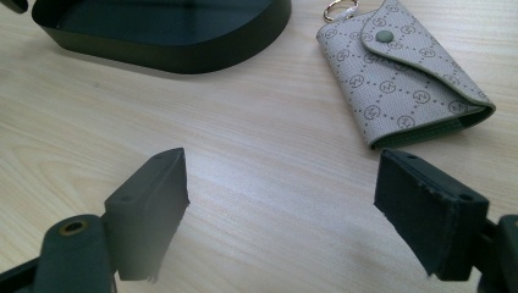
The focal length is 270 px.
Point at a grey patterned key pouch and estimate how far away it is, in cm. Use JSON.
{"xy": [415, 100], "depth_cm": 14.4}
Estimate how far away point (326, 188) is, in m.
0.150
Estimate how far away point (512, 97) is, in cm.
15.7
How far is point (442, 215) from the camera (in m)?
0.067
